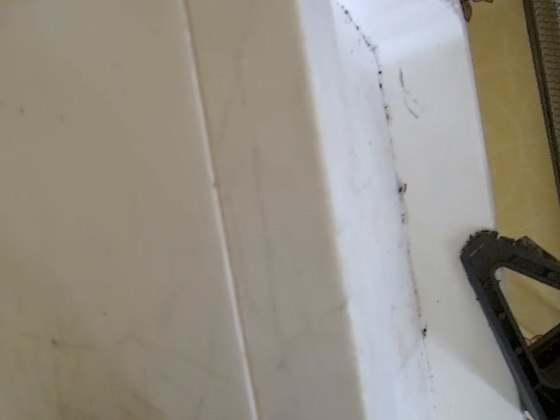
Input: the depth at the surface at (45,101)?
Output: 9.3 centimeters.
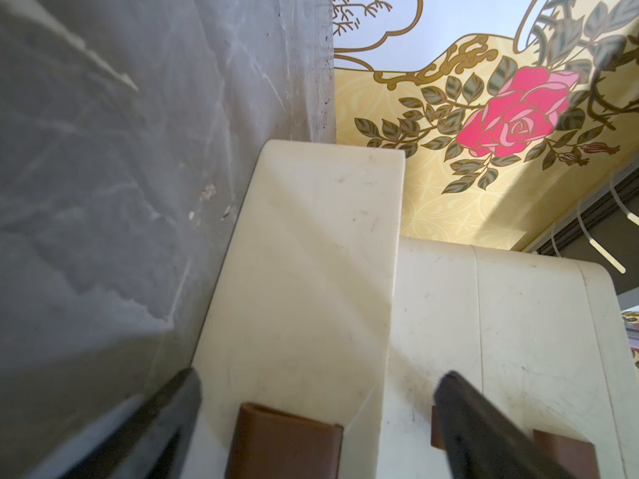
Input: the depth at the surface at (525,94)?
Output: 32.3 centimeters.
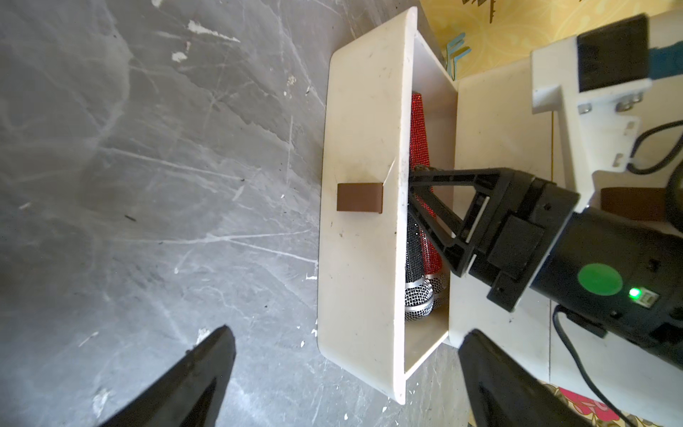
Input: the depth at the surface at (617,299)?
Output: 12.9 centimeters.
